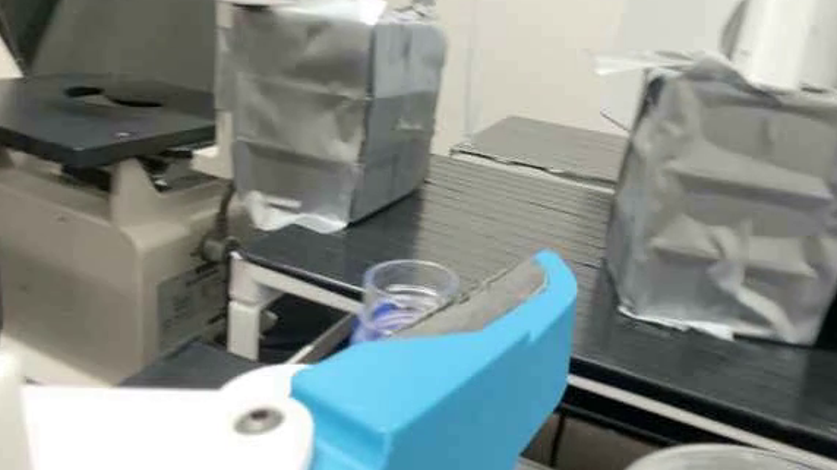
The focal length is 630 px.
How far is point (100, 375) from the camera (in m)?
0.447
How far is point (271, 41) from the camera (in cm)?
34.9
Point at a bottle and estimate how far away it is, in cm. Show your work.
Pixel: (406, 286)
Opposite edges: (358, 316), (442, 265)
Apparent size = sqrt((442 - 358)^2 + (316 - 265)^2) = 98 px
True size ≈ 3.6 cm
Depth = focal length * true size / apparent size = 630 * 3.6 / 98 = 23.1 cm
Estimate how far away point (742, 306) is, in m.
0.291
